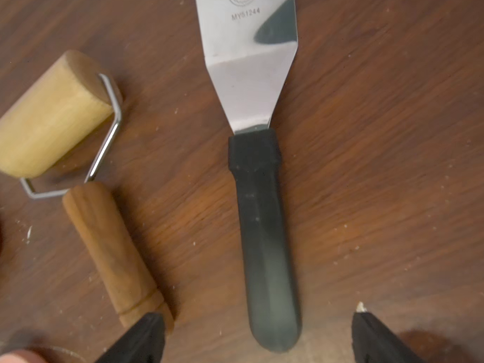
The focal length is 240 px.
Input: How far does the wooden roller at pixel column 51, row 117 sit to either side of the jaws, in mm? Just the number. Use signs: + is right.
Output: -127
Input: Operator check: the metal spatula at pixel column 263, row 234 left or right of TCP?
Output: right
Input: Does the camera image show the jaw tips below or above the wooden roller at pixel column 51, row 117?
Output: below
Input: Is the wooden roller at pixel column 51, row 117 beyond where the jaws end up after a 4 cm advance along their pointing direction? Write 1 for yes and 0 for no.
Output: 1
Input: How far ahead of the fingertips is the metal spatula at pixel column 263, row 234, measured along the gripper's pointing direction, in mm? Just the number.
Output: 54
